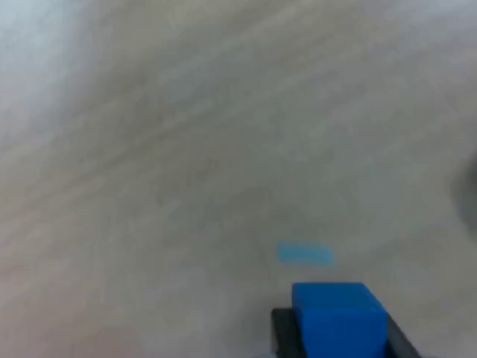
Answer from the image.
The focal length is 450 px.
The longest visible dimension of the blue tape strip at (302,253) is 24 millimeters.
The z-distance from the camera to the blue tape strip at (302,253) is 186 millimeters.
